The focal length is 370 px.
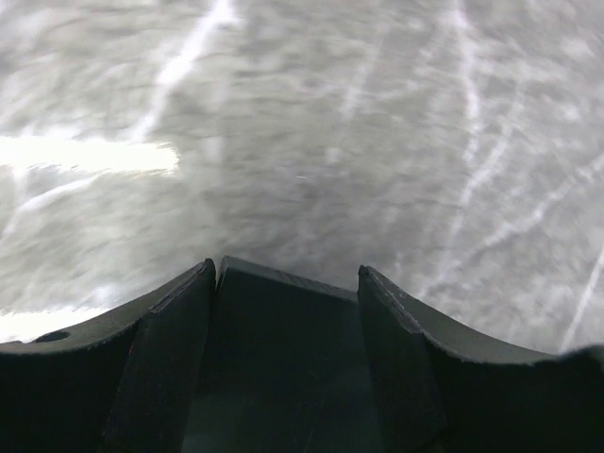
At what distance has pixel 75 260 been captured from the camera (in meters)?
0.15

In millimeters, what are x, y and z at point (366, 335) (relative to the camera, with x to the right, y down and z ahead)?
(24, 39, 134)

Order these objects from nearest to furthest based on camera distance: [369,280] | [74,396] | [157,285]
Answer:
1. [74,396]
2. [369,280]
3. [157,285]

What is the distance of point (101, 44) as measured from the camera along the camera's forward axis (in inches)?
5.58

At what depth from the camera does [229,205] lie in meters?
0.16

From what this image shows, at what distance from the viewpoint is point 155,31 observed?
0.15m

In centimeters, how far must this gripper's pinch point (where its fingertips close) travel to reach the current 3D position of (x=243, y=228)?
3.0

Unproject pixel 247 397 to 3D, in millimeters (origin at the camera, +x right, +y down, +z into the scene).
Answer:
(-21, 66, 144)

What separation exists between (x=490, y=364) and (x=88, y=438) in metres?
0.07

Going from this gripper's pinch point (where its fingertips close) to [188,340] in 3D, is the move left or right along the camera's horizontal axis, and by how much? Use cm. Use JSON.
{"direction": "left", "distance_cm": 2.9}

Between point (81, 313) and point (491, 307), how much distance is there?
203mm

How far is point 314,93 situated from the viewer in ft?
0.54

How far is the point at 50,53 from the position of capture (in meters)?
0.14

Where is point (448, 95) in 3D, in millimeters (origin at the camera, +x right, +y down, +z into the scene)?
(74, -66, 183)

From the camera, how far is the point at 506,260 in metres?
0.20

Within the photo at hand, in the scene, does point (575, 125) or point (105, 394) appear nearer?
point (105, 394)

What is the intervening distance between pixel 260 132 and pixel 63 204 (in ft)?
0.28

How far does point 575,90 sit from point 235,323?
0.22 meters

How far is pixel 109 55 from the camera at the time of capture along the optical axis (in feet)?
0.47

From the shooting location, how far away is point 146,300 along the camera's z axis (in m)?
0.10

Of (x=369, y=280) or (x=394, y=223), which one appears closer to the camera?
(x=369, y=280)

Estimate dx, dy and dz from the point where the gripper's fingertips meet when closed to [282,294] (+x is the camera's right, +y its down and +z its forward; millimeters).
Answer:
(-1, 8, -5)

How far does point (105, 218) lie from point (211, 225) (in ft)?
0.14

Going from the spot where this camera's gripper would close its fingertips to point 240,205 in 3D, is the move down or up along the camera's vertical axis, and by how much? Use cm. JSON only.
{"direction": "up", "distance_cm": 2.8}

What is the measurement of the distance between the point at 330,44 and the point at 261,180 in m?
0.07

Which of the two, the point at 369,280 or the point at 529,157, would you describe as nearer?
the point at 369,280

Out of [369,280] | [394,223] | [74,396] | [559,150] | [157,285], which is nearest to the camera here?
[74,396]
